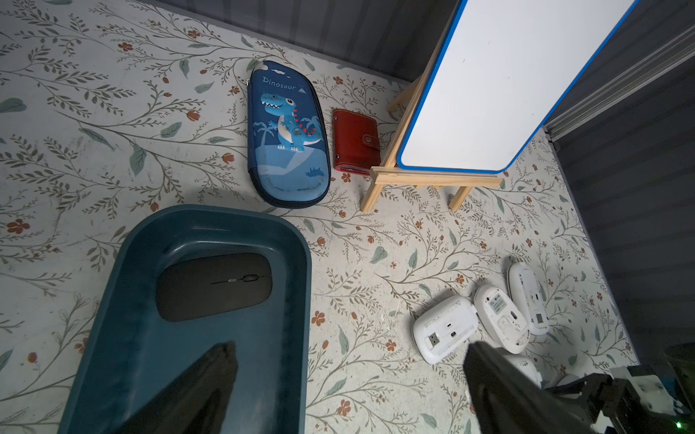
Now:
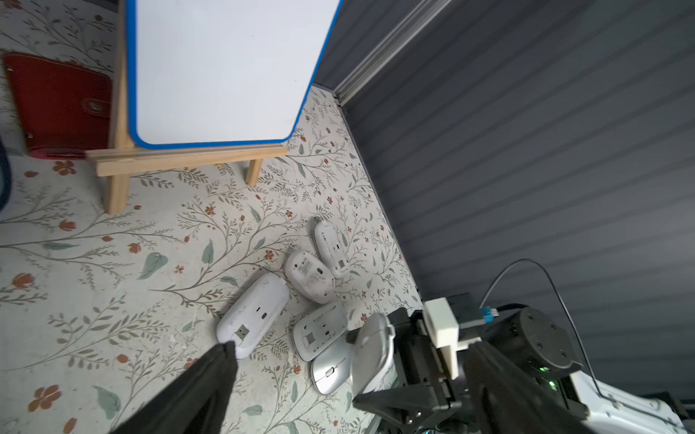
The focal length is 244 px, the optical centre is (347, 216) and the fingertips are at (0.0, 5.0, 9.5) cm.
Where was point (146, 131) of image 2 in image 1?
[406, 155]
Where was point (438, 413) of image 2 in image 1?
out of view
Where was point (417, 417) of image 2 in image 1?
out of view
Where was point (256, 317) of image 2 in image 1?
[446, 332]
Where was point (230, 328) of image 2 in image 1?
[424, 330]
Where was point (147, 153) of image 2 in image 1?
[403, 171]
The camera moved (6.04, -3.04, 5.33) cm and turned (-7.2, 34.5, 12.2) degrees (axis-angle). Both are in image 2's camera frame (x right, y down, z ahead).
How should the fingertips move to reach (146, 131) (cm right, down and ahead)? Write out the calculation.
Same point in image 1: (406, 155)
Lens distortion: small
Corrected for the turn = (406, 155) rotated by (7.2, -34.5, -12.2) degrees = (234, 120)
Shift in x = 234 − 146 = 88 px
Pixels from centre = 234 − 347 = -113 px
Depth = (focal length × move right − pixels from centre × move ahead) / shift = (244 × 6.04 − (-113) × 5.33) / 88 = (1473.76 − (-602.29)) / 88 = 2076.05 / 88 = 23.6 cm
Right of the camera ≈ -19.5 cm
Down from the camera ≈ -7.7 cm
From the fingertips = (right, down, depth) − fingertips = (-19.5, -7.7, 23.6) − (0.0, 5.0, 9.5) = (-19.5, -12.7, 14.1) cm
Between the fingers? no
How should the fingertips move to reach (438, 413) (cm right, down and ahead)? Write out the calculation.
Same point in image 1: out of view, so can't triangulate
Depth ≈ 23.4 cm
Right of the camera ≈ 8.7 cm
Down from the camera ≈ 17.7 cm
From the fingertips = (right, down, depth) − fingertips = (8.7, 17.7, 23.4) − (0.0, 5.0, 9.5) = (8.7, 12.7, 13.9) cm
Between the fingers? no
